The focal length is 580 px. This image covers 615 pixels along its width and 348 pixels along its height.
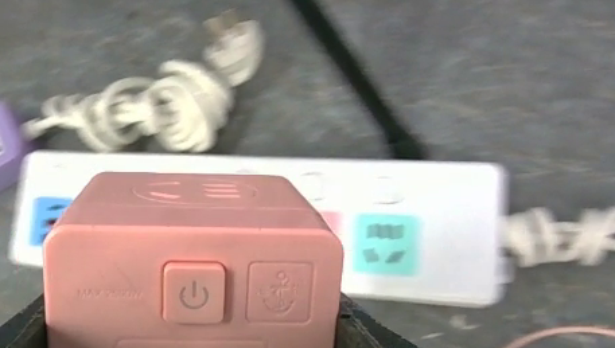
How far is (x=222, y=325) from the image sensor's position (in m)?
0.111

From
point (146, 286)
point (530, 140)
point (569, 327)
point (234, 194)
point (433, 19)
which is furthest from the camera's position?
point (433, 19)

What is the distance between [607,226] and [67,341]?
0.972 ft

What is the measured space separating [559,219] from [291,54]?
19.2 cm

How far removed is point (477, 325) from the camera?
0.348 metres

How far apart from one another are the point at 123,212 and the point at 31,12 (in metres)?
0.394

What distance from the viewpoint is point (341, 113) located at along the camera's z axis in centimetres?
39.0

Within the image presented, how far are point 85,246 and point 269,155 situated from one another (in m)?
0.285

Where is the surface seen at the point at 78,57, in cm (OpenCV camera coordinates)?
(-17.2, -8.9, 42.3)

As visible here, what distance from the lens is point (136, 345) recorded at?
0.108 metres

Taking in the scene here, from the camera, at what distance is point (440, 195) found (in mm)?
340

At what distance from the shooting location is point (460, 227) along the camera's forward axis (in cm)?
33.4

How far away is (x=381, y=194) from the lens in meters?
0.344

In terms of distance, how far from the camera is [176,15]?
0.422 metres

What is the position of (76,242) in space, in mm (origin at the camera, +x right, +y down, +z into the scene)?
(-44, 13, 104)

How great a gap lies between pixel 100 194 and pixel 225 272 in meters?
0.039

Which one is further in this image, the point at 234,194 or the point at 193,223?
the point at 234,194

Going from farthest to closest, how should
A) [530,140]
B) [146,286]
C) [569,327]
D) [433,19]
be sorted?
[433,19], [530,140], [569,327], [146,286]

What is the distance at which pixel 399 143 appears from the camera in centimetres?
35.4

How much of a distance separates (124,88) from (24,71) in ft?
0.381

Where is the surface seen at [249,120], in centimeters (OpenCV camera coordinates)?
(-4.0, -3.6, 39.5)

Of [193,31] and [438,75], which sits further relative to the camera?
[193,31]
